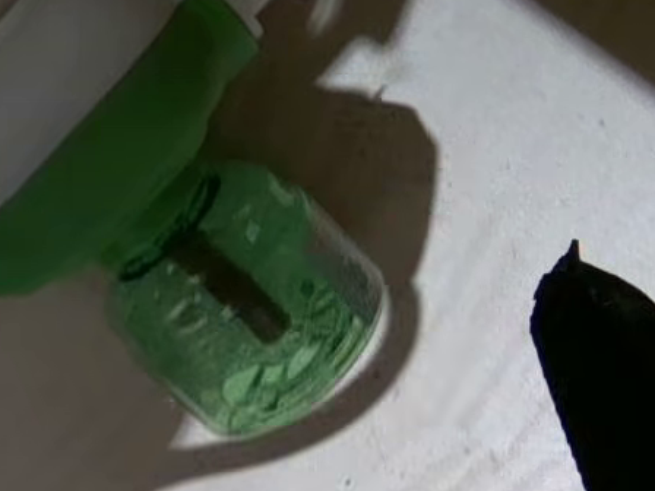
Q1. From the camera's point of view, which is nearer: the point at (293,148) or the point at (265,307)?
A1. The point at (265,307).

Q2. I'm wondering how far the point at (243,177) is from the point at (288,368). Use meters.
A2. 0.036 m.

Q3. What distance is the point at (288,368) from the camera at? Use meters.
A3. 0.175 m.

Q4. Which is closer: the point at (2,417), the point at (243,177)?
A4. The point at (243,177).

Q5. Depth of the point at (103,84) from the viewer? Use meters.
A5. 0.139 m.

Q6. What distance is the point at (415,234) from the camera at? Use meters.
A6. 0.213 m.

